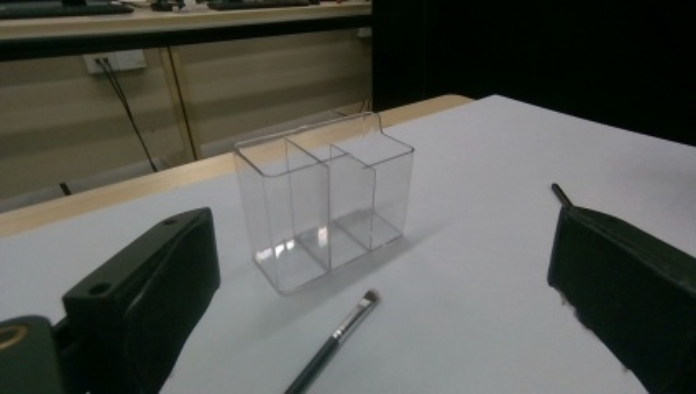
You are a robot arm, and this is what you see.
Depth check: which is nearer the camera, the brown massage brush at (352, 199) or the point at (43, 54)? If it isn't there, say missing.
missing
Give the depth of the point at (511, 219) relative to the camera.
347 millimetres
Which has more distance from the camera: the point at (122, 114) or the point at (365, 309)?
the point at (122, 114)
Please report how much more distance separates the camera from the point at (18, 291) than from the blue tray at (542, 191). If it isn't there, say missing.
missing
